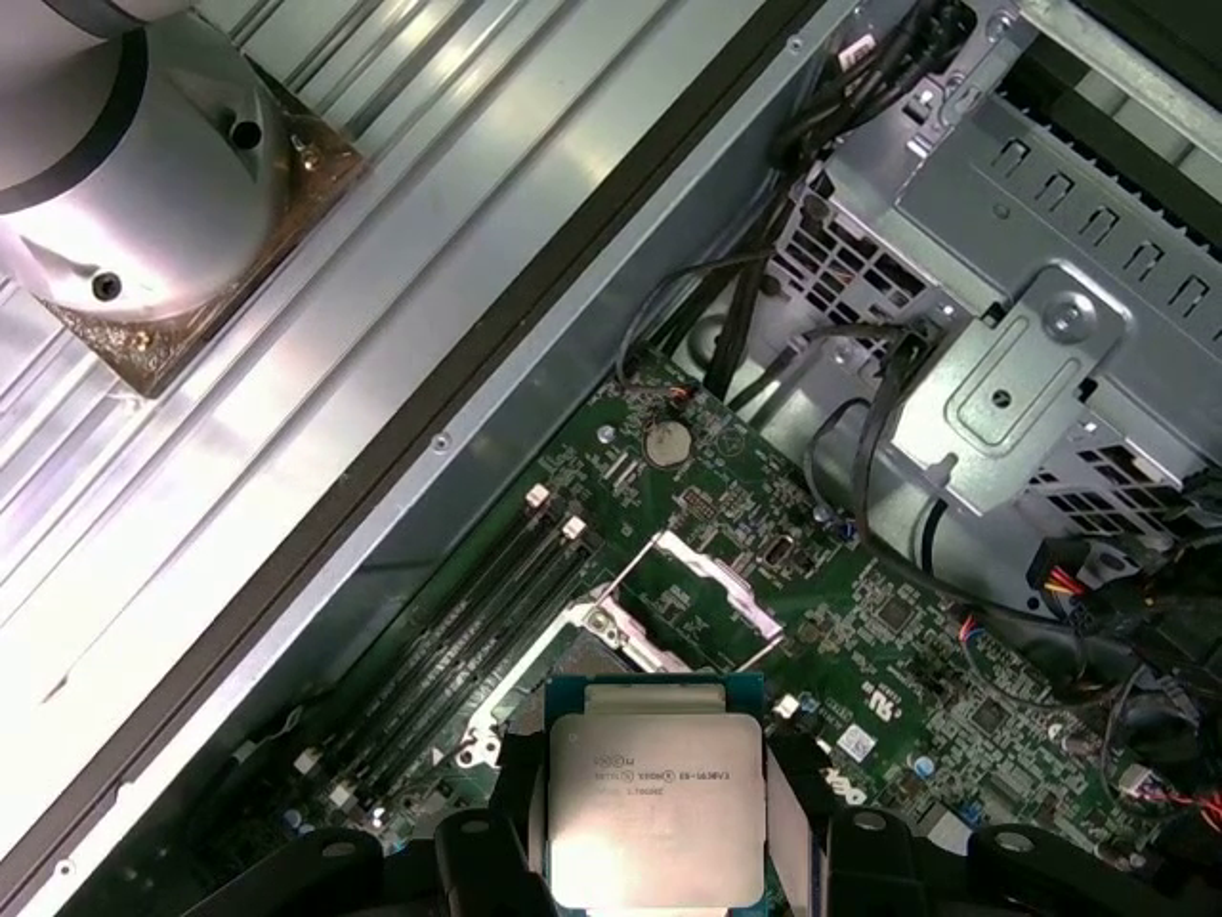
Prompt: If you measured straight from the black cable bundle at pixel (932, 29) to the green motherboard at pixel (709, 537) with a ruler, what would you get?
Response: 20.2 centimetres.

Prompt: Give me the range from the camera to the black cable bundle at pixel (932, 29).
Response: 23.0 centimetres.

